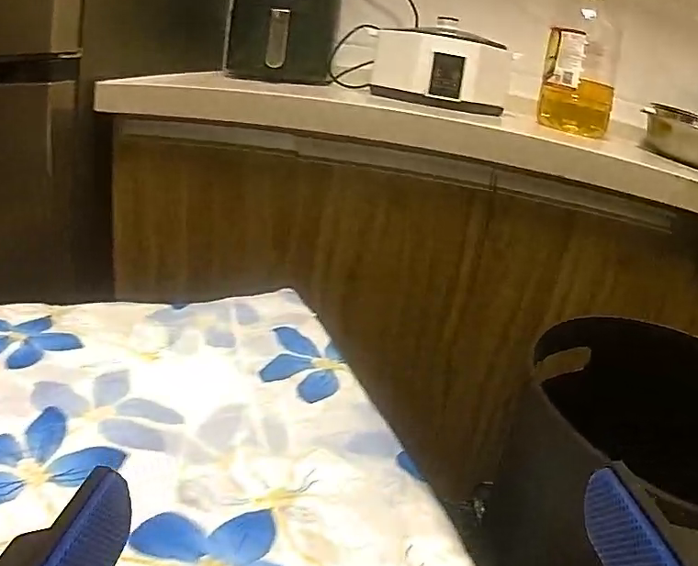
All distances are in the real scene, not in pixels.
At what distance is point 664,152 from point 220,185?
35.76 inches

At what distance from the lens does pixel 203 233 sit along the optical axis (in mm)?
900

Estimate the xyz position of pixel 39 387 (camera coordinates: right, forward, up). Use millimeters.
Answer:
(-206, 333, -67)

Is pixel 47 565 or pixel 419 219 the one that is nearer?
pixel 47 565

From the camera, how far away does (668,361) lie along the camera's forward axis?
39.4 cm

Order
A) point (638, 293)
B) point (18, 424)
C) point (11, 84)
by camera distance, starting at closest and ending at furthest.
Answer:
point (18, 424), point (11, 84), point (638, 293)

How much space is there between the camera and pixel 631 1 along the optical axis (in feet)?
3.690

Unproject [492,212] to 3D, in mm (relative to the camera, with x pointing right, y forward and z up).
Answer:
(212, 818, 106)

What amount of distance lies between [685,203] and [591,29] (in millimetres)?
459

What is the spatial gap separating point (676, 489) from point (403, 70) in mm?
840

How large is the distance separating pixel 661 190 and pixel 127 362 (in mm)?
742

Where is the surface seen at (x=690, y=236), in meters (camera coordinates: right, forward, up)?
(0.533, 0.774, 0.081)

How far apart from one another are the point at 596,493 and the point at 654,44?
1.406 metres

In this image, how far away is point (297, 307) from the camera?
0.525 metres

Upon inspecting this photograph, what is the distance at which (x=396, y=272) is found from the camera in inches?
34.42

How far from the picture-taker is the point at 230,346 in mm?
451

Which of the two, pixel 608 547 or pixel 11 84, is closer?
pixel 608 547

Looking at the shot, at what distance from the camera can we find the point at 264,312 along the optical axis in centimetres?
51.0

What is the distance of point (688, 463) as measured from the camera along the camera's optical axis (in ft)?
1.269

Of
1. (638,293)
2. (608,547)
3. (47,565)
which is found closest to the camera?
(47,565)

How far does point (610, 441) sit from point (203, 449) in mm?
321

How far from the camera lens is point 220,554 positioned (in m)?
0.244
